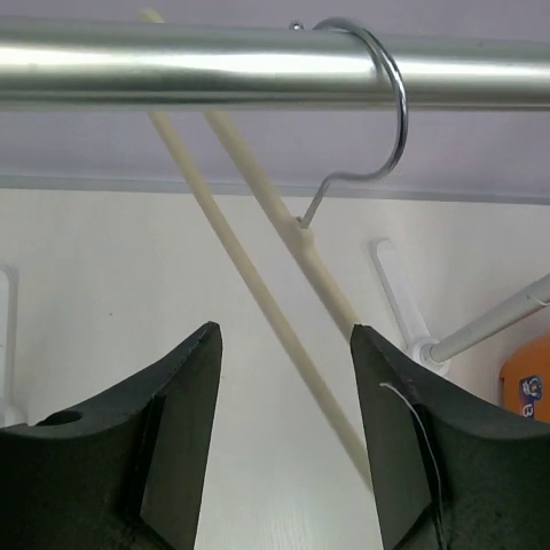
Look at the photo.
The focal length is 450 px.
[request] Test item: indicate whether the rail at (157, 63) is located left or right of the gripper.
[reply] left
